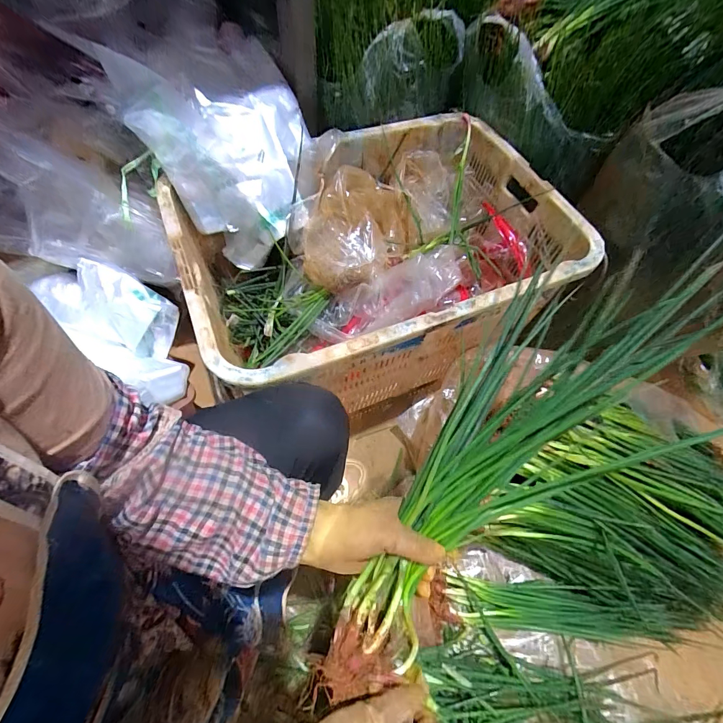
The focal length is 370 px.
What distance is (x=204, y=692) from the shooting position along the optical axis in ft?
1.219

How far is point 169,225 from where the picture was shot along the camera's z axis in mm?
592

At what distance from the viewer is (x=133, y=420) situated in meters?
0.291

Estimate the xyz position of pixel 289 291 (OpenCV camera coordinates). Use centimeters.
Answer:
(-14.6, -14.2, 76.1)

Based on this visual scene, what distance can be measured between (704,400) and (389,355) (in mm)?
814

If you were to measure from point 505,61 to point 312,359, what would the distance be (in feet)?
2.099

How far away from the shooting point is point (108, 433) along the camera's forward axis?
264 millimetres

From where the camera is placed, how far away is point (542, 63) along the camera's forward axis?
0.734 metres

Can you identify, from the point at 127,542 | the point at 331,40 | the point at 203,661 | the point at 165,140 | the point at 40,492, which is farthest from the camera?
the point at 331,40

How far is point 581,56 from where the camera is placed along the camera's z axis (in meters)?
0.662

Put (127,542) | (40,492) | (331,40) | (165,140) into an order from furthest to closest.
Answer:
(331,40)
(165,140)
(127,542)
(40,492)

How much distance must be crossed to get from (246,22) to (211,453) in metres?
1.063

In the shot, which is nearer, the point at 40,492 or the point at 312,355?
the point at 40,492

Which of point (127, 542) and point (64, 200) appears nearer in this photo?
point (127, 542)

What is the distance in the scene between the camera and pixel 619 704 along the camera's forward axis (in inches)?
24.11

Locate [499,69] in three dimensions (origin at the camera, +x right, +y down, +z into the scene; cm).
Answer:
(25.9, -54.9, 70.4)

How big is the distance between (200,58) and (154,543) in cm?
86.8

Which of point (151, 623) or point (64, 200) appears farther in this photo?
point (64, 200)

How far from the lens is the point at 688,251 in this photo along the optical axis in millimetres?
565

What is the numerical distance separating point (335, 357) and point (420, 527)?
239 millimetres

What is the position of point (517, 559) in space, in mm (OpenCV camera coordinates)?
(296, 378, 712)

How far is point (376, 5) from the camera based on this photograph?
0.684m

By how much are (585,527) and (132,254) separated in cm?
90.0
